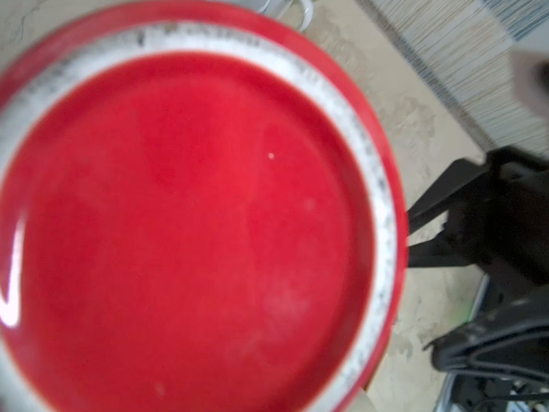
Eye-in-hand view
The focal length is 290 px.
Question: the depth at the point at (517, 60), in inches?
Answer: 5.0

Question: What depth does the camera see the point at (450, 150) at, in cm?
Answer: 50.0

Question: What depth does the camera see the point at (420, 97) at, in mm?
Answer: 501

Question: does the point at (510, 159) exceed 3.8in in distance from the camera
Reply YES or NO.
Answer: YES

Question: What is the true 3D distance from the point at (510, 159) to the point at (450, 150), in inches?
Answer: 13.9

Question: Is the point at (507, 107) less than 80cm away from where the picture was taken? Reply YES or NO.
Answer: YES

